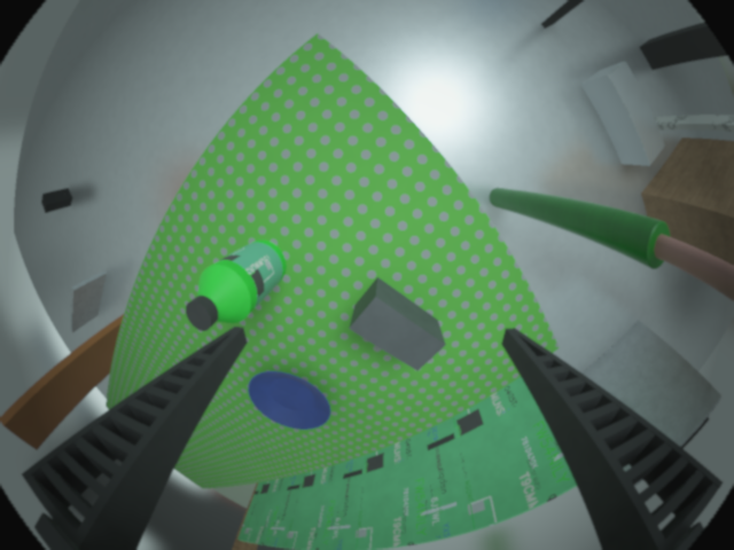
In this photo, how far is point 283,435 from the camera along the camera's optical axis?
475 mm

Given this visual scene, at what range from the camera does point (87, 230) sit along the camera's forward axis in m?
1.229

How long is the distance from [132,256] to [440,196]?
6.316 feet

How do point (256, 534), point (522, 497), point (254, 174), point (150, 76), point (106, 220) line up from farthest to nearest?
point (106, 220), point (150, 76), point (256, 534), point (522, 497), point (254, 174)

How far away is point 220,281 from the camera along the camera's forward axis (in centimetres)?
21.8

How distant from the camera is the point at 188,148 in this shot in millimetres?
1018

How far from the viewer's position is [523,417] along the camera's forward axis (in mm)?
526

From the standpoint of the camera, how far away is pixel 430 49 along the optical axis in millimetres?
810

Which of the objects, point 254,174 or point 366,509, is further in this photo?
point 366,509

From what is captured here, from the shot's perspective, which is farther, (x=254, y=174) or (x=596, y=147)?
(x=596, y=147)

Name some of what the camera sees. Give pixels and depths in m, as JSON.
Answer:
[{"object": "block", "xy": [397, 325], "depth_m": 0.285}, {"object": "bottle", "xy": [236, 284], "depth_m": 0.226}, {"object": "plate", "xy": [289, 400], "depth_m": 0.421}]

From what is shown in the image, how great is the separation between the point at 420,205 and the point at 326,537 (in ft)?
3.252

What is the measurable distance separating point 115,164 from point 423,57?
1.918 meters

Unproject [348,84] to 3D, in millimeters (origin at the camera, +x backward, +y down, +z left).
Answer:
(-249, -222, 22)

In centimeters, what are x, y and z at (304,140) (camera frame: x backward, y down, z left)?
(-27.6, -15.9, 7.4)

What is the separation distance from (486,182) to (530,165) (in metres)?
0.244

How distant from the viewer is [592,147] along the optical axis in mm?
864

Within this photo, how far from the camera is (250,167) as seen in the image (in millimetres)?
291
